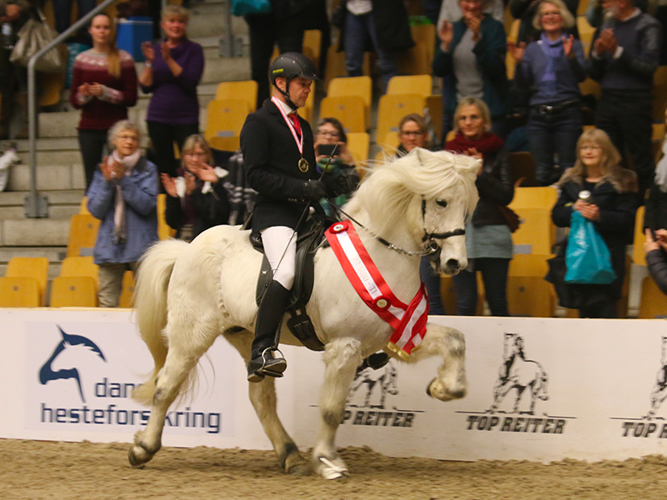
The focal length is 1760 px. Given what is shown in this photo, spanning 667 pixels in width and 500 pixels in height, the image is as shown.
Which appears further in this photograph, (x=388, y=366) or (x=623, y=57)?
(x=623, y=57)

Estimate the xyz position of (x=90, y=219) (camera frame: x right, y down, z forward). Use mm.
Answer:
(-2380, -298, 17284)

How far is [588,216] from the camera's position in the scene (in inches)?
495

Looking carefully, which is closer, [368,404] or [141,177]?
[368,404]

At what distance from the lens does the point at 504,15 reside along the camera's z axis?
1971 cm

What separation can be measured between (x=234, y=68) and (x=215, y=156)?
4.11m

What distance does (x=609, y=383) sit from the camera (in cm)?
1102

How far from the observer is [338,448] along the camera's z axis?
12.1 meters

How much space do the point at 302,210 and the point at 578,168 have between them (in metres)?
3.12

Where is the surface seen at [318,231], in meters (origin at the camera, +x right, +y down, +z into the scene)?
(-0.09, -0.11, 10.49)

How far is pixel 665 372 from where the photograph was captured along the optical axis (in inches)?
425

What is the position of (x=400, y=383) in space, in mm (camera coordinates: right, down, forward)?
(456, 910, 11971)

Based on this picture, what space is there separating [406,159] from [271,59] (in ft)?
33.2

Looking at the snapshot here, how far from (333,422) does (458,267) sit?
1.49 metres

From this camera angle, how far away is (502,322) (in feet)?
38.0

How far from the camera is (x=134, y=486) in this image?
10.0m

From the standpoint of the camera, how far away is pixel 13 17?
21.7 m

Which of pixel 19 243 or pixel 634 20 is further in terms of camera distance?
pixel 19 243

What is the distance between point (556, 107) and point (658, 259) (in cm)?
316

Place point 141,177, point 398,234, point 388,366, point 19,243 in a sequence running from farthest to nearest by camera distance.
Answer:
point 19,243, point 141,177, point 388,366, point 398,234

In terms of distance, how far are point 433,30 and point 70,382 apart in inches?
309

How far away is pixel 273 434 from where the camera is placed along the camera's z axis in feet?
36.9

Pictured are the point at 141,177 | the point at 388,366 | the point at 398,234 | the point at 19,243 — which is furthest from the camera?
the point at 19,243
